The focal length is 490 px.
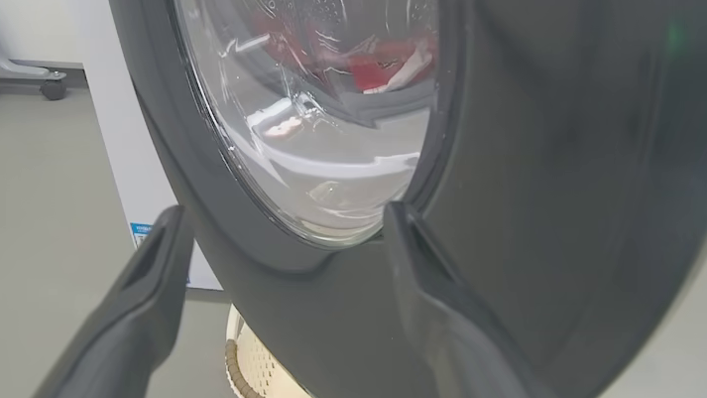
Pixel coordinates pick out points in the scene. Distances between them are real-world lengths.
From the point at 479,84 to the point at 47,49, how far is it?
124.3 centimetres

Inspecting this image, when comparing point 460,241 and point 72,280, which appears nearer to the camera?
point 460,241

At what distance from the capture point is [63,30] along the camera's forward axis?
1.02 m

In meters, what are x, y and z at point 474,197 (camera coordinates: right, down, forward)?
(0.032, -0.001, 0.137)

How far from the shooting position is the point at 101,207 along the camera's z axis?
799 millimetres

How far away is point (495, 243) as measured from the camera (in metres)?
0.14

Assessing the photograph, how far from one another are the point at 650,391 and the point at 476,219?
0.61 metres

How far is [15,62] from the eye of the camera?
1.07 m

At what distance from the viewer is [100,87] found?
475 millimetres

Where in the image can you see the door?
(588,82)

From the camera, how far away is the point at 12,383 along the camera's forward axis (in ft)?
1.76

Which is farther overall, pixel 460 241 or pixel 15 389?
pixel 15 389

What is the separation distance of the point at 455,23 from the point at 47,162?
0.99 meters

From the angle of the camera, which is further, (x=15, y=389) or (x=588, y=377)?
(x=15, y=389)

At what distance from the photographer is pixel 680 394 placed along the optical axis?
62.3cm

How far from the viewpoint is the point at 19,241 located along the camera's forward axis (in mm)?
719

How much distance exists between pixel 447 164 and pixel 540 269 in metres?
0.04

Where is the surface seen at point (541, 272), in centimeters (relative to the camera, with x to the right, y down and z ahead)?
(4.7, 1.8, 13.2)
